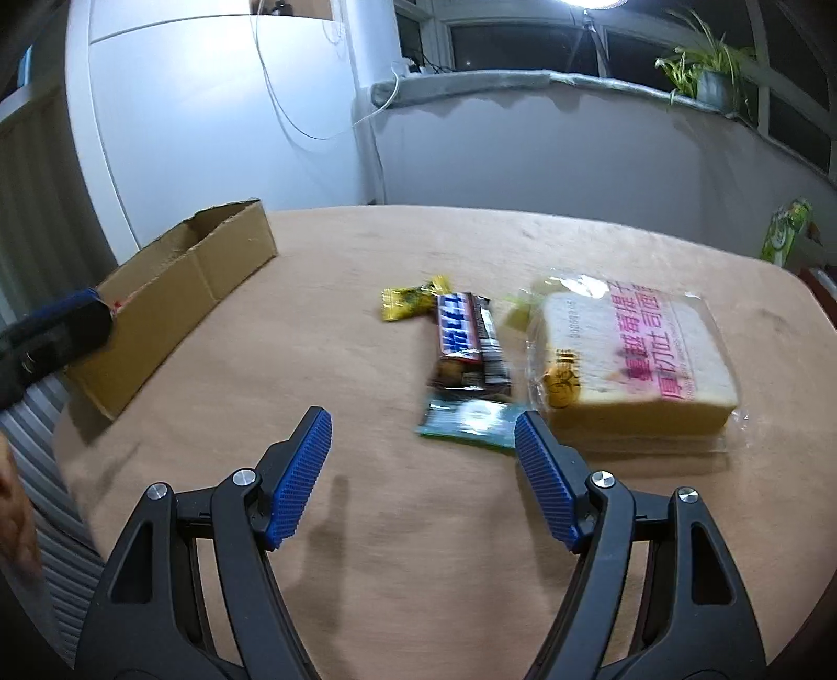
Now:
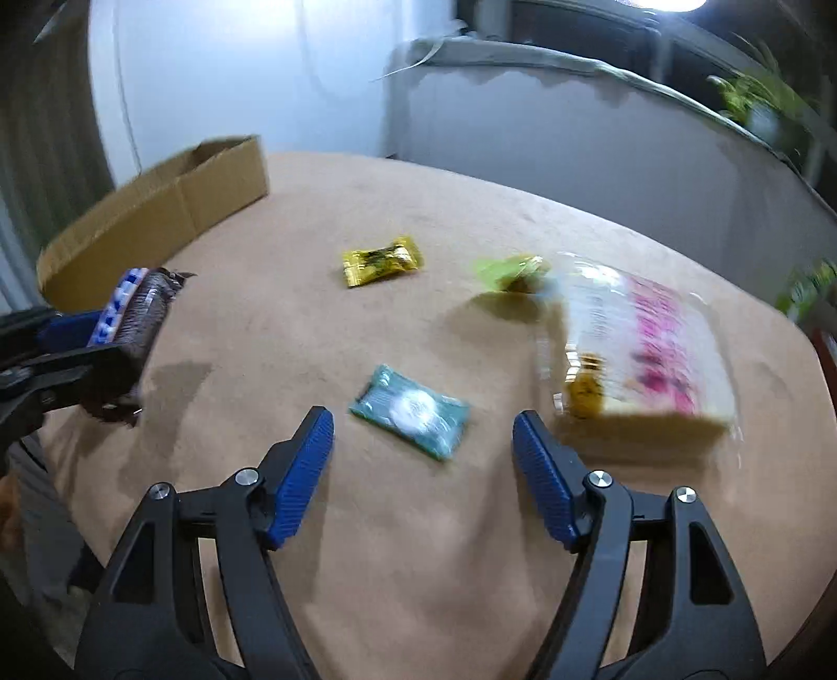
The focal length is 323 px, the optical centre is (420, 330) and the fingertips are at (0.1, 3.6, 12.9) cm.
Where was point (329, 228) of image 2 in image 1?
[352, 277]
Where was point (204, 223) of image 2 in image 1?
[222, 290]
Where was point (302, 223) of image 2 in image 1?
[322, 275]
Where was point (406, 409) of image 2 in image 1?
[468, 419]
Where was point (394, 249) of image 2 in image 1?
[428, 287]
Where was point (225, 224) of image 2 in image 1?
[243, 288]
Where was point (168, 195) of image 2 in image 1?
[185, 265]
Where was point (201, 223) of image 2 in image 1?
[220, 291]
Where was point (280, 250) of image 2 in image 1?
[310, 304]
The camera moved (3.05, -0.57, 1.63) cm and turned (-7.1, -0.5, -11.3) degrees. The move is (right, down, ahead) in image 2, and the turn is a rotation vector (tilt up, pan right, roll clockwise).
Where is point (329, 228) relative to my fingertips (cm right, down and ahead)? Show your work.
Same point in image 1: (352, 277)
Lens distortion: too large to triangulate
Estimated depth ≈ 23.9 cm
Right of the camera ≈ -7.2 cm
Down from the camera ≈ -8.0 cm
From the fingertips = (right, down, depth) - fingertips = (-7.2, -8.0, 23.9) - (0.1, 3.6, 12.9) = (-7.3, -11.6, 11.0) cm
Would the fingertips close on that exact spot? no
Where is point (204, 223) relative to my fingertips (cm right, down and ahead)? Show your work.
Same point in image 1: (222, 290)
Lens distortion: too large to triangulate
Estimated depth ≈ 24.1 cm
Right of the camera ≈ -20.3 cm
Down from the camera ≈ -10.0 cm
From the fingertips = (right, down, depth) - fingertips = (-20.3, -10.0, 24.1) - (0.1, 3.6, 12.9) = (-20.4, -13.6, 11.2) cm
Would the fingertips close on that exact spot? no
